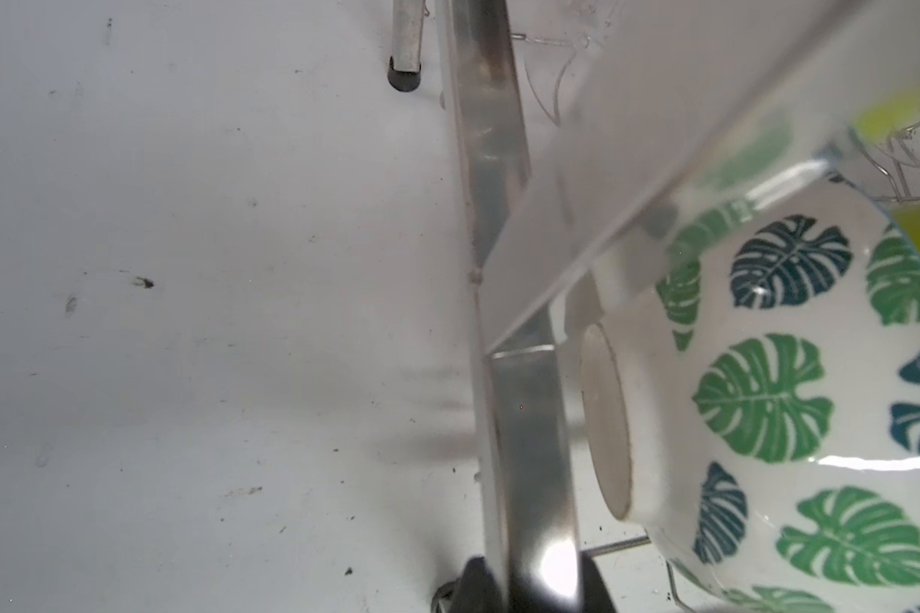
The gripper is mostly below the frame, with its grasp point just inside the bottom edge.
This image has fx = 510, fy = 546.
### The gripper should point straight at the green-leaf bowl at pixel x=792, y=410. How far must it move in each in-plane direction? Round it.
Right by 5 cm, up by 2 cm.

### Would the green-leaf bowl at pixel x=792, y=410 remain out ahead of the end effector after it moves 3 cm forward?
No.

